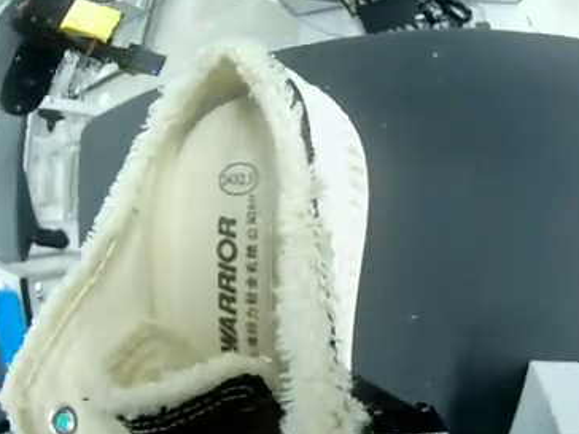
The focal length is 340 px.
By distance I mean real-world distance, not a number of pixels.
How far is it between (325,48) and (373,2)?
0.81 metres

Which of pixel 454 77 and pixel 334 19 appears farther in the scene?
pixel 334 19

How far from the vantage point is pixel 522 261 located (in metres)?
0.27

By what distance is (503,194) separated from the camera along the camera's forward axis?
0.923ft

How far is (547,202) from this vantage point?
259 millimetres

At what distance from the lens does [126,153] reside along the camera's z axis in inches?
21.01

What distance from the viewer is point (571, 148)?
245mm

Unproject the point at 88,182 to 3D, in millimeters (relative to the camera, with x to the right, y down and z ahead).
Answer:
(-415, -83, 603)

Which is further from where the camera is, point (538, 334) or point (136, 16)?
point (136, 16)

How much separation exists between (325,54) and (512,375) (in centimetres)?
42.0

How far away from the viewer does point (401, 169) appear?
12.95 inches

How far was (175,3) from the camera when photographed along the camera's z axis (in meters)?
1.54

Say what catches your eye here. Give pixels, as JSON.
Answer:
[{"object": "shoe", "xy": [220, 298]}]

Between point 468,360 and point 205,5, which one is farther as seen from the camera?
point 205,5

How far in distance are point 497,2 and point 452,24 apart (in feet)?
0.65

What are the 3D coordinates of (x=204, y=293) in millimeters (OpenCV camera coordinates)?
(-31, 27, 118)

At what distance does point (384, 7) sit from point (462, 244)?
38.31 inches

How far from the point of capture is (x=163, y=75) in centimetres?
154.2
